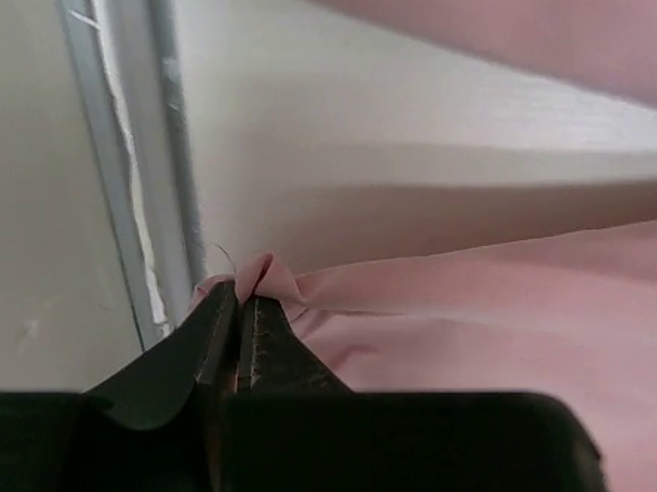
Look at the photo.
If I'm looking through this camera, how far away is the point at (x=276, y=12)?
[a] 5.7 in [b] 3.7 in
[a]
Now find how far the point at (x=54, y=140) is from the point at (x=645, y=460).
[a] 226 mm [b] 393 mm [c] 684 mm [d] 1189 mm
[a]
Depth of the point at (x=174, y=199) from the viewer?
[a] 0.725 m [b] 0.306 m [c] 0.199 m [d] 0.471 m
[c]
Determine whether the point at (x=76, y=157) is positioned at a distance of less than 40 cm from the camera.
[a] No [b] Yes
[b]
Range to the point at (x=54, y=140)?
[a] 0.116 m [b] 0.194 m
[b]
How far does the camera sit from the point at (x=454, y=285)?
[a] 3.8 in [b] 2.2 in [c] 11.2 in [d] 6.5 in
[d]
